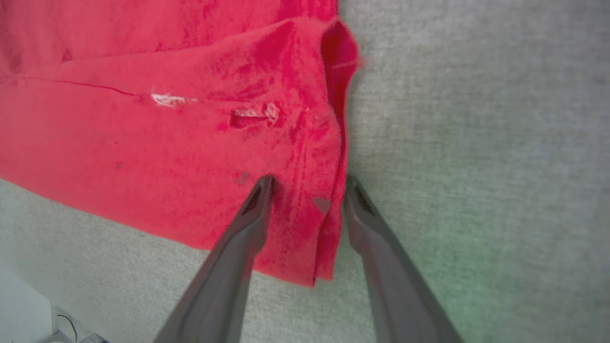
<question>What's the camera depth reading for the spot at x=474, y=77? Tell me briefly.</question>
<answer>The distance between the lens and the spot at x=474, y=77 is 7.3 centimetres.</answer>
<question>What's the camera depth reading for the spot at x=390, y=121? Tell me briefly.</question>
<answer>The distance between the lens and the spot at x=390, y=121 is 8.3 centimetres.</answer>
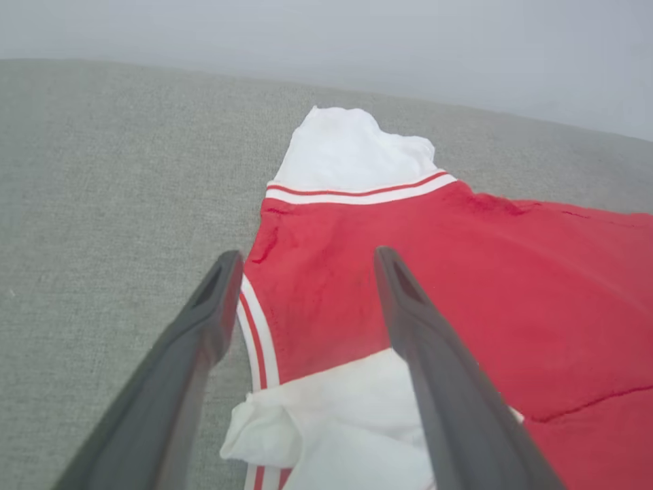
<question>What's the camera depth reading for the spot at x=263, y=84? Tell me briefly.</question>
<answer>The distance between the lens and the spot at x=263, y=84 is 36.3 centimetres.</answer>
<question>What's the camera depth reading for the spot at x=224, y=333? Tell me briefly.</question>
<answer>The distance between the lens and the spot at x=224, y=333 is 8.4 centimetres.</answer>
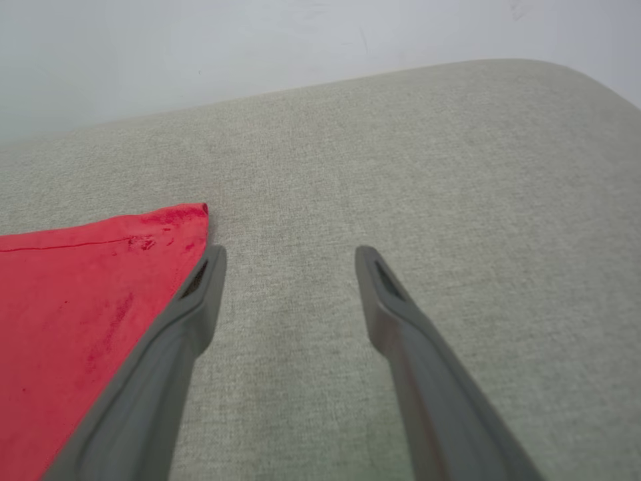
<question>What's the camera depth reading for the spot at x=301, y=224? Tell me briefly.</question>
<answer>The distance between the lens and the spot at x=301, y=224 is 18.6 centimetres.</answer>
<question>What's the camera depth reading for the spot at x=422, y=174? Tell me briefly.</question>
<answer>The distance between the lens and the spot at x=422, y=174 is 20.8 centimetres.</answer>
